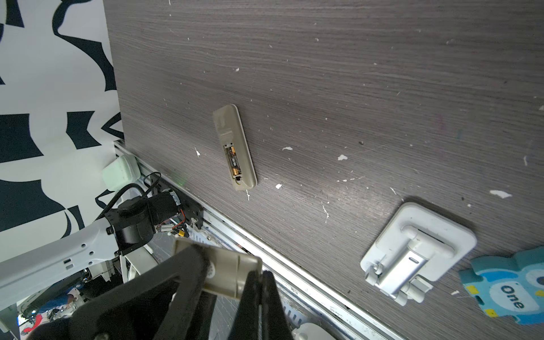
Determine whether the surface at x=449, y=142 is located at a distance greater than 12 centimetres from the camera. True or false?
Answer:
true
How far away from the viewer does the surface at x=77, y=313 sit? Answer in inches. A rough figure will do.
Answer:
4 inches
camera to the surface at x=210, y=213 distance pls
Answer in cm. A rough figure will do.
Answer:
43 centimetres
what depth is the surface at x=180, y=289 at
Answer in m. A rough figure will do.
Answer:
0.10 metres
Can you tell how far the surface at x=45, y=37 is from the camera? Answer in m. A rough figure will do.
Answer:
0.43 metres
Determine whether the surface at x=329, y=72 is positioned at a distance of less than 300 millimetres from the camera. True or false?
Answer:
true
